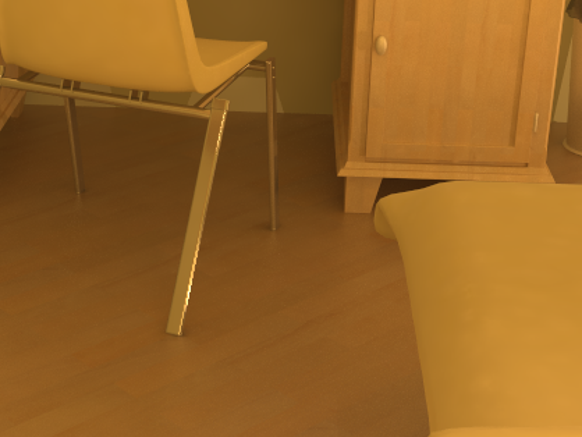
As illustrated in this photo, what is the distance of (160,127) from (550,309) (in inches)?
76.6

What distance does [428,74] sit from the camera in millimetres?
2725

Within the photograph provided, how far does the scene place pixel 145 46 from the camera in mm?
2273

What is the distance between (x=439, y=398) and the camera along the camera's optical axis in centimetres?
146

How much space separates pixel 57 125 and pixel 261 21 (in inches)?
24.5

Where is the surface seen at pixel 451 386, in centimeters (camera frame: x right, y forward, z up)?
(19, 145, -20)

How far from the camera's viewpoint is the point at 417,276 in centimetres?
176

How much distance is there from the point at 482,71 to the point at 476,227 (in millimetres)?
1010

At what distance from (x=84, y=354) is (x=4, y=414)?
0.74 feet

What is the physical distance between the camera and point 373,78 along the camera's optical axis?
272 cm

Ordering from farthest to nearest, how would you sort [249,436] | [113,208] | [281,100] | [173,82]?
[281,100] → [113,208] → [173,82] → [249,436]

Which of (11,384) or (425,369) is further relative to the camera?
(11,384)

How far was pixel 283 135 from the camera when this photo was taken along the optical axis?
3318 millimetres

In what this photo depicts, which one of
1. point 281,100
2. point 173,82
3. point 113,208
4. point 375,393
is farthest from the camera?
point 281,100

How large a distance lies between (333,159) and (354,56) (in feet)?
1.65

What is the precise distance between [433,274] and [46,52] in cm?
101

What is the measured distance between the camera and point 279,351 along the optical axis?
228 centimetres

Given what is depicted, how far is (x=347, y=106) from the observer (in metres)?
3.16

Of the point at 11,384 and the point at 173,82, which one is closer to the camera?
the point at 11,384

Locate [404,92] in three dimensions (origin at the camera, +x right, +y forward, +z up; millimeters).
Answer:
(252, 2744, 280)

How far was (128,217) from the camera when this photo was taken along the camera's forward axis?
2798 mm

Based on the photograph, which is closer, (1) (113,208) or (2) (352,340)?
(2) (352,340)

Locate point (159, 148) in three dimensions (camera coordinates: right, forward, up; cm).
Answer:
(-34, 320, 18)
